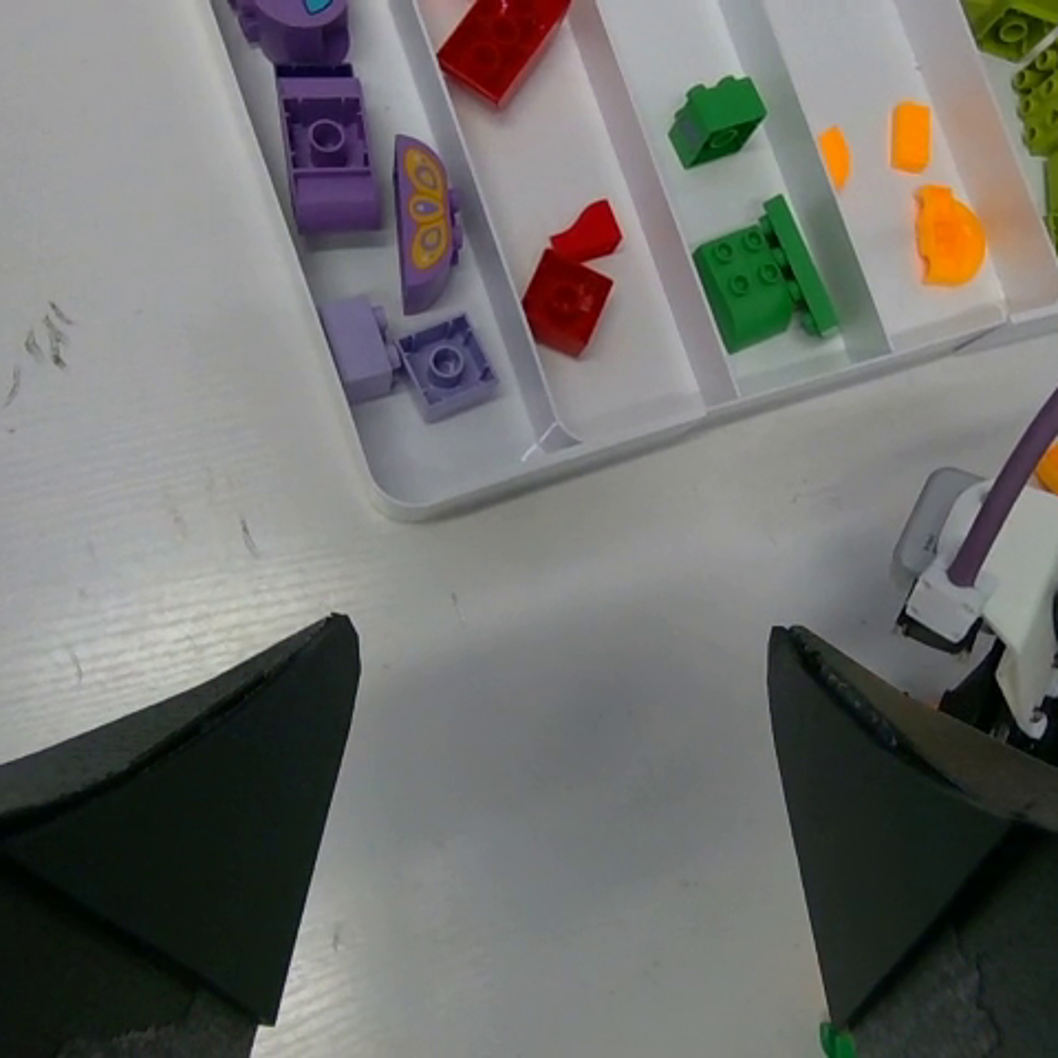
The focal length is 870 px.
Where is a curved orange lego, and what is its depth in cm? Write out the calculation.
Location: (953, 243)
Edge pixels: (952, 190), (952, 285)
Apparent size = 285 - 190 = 95 px
True size ≈ 4.9 cm
Depth = focal length · true size / apparent size = 870 · 4.9 / 95 = 44.9 cm
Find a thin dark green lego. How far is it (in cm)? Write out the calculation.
Location: (717, 120)
Edge pixels: (671, 134), (763, 103)
Apparent size = √((763 - 671)² + (134 - 103)²) = 97 px
True size ≈ 4.3 cm
Depth = focal length · true size / apparent size = 870 · 4.3 / 97 = 38.6 cm
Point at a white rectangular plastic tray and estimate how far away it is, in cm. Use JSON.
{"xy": [580, 137], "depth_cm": 39.3}
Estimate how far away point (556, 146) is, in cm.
39.0
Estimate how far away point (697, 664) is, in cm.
38.0
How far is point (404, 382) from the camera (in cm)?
35.6
